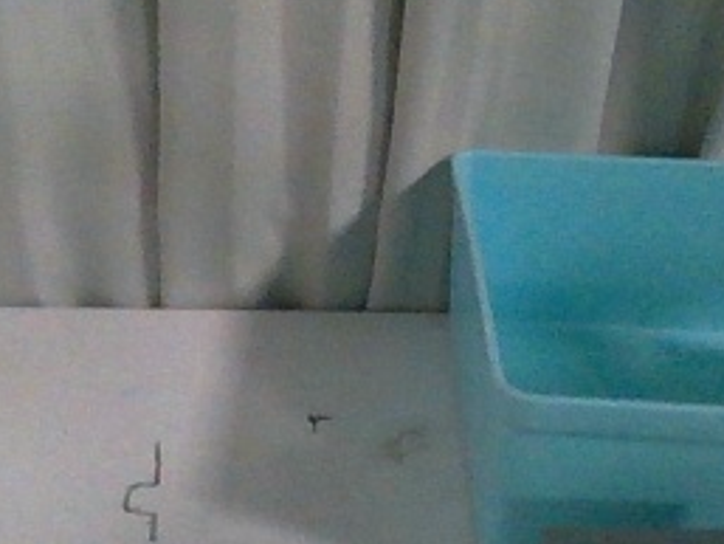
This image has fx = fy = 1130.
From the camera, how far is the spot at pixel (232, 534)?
Approx. 487 mm.
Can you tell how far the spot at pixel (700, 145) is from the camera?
Approx. 635 mm.
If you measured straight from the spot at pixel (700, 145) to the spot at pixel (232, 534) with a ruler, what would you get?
Approx. 332 mm.
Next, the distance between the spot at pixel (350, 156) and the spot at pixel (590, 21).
Approx. 136 mm.
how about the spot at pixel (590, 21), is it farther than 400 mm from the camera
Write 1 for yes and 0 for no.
1
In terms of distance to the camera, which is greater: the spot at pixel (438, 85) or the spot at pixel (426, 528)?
The spot at pixel (438, 85).
